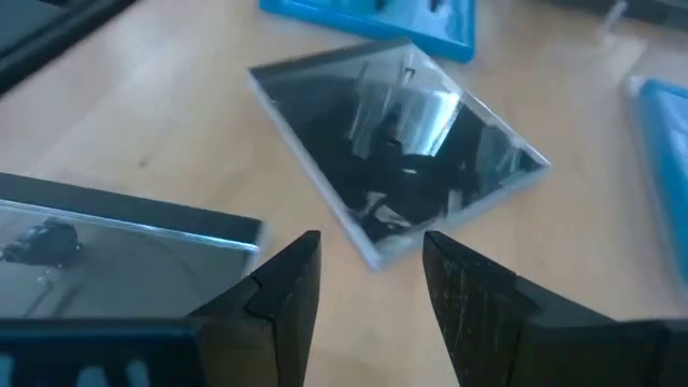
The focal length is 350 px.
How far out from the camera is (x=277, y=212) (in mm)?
168

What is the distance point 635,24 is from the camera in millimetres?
385

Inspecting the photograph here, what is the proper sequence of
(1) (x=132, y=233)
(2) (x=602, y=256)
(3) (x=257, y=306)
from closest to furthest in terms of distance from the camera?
(3) (x=257, y=306), (1) (x=132, y=233), (2) (x=602, y=256)

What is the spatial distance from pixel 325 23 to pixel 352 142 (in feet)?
0.440

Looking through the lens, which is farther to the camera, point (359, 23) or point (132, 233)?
point (359, 23)

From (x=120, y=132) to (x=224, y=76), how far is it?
7.3 cm

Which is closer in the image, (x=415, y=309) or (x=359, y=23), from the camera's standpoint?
(x=415, y=309)

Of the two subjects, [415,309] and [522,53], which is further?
[522,53]

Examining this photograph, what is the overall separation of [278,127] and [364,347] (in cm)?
12.9

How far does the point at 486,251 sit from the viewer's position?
171 mm

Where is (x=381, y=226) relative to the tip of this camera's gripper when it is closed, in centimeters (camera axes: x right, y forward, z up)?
(0.7, 6.0, 0.3)

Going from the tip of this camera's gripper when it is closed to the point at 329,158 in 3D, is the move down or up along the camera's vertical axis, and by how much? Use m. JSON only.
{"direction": "up", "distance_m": 0.038}

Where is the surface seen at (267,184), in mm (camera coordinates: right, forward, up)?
(-40, 178, 5)

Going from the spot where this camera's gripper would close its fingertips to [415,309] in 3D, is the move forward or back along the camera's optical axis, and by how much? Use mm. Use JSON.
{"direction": "forward", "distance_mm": 39}

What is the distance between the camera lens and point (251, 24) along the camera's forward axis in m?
0.273

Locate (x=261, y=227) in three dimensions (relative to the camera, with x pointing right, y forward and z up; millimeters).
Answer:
(-35, 149, -14)

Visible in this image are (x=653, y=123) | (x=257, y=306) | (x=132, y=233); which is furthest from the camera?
(x=653, y=123)

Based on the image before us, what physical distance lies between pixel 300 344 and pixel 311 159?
0.121 m

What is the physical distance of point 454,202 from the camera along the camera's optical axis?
0.608 ft

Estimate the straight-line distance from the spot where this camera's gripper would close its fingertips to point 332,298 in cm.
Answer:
4.7

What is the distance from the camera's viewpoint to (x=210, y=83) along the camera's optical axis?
22.1 cm

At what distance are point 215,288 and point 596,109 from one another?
0.972ft

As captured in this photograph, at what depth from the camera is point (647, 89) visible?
27.8 centimetres

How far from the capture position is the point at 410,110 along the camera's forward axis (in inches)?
8.93

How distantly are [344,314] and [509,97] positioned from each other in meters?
0.209

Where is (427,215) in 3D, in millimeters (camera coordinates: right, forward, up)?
(42, 177, -11)

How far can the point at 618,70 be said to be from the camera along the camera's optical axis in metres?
0.310
